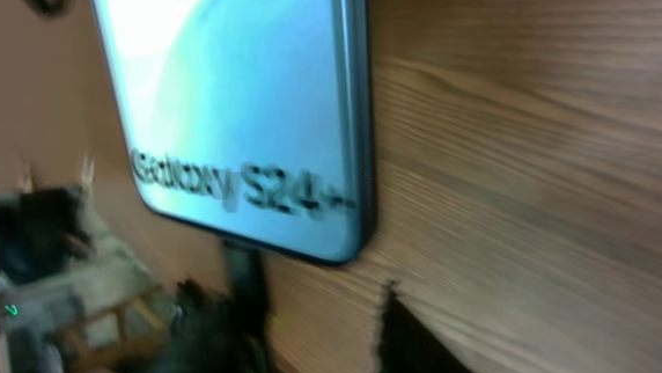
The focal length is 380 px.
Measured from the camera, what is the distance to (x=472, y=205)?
278 millimetres

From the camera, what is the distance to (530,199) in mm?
254

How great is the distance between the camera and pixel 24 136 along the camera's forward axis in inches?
25.78

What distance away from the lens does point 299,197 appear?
6.8 centimetres

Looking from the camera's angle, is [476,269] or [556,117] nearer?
[556,117]

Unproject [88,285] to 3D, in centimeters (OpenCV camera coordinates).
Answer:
(-190.1, 77.7, 286.7)

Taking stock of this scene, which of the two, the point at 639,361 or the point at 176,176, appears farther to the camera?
the point at 639,361

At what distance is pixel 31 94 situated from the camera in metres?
0.644

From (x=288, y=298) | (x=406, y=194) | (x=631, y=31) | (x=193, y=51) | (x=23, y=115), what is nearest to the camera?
(x=193, y=51)

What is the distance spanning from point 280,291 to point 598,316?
0.959ft

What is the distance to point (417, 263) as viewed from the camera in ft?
1.024

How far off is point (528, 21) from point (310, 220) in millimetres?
242

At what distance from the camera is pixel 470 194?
0.911ft

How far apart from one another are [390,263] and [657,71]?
217mm

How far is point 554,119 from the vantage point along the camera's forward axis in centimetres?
23.8

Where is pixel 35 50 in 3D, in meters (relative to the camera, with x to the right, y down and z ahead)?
(-0.519, -0.239, 0.628)

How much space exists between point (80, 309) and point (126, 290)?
92.1 cm

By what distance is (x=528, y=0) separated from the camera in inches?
9.38

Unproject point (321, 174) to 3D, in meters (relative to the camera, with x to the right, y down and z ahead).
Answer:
(-0.002, -0.002, 0.064)

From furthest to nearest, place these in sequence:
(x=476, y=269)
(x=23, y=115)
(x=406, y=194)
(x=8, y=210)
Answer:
1. (x=8, y=210)
2. (x=23, y=115)
3. (x=406, y=194)
4. (x=476, y=269)

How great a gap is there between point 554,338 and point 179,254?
486 mm

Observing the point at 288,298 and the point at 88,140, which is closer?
the point at 288,298

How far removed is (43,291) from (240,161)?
3.588 metres
